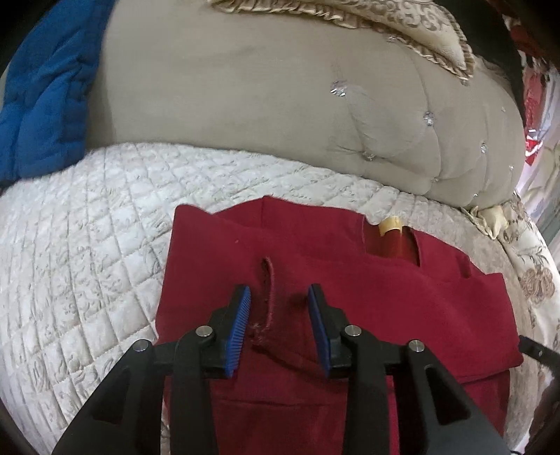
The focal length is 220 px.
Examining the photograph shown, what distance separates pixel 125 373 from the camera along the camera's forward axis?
4.8 centimetres

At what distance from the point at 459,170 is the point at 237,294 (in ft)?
1.470

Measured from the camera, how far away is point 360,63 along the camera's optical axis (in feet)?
0.724

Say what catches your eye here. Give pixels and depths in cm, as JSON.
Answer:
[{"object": "raised seam ridge", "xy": [268, 294], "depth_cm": 12.1}]

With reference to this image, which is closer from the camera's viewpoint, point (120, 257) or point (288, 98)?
point (120, 257)

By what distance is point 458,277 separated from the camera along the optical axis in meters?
0.196

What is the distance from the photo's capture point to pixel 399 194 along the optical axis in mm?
332

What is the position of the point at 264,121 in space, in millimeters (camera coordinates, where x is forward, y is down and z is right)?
(292, -170, -23)

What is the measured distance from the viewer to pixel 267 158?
1.026 feet

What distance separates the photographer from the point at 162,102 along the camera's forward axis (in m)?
0.273

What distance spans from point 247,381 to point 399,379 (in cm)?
7.8

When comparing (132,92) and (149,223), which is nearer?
(149,223)

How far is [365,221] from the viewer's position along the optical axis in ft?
0.762

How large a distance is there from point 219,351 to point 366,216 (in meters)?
0.239

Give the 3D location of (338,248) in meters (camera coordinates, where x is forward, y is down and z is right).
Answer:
(0.183, 0.012, 0.051)

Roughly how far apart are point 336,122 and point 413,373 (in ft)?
1.035

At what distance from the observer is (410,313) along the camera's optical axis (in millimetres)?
131

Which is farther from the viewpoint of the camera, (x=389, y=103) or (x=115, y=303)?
(x=389, y=103)
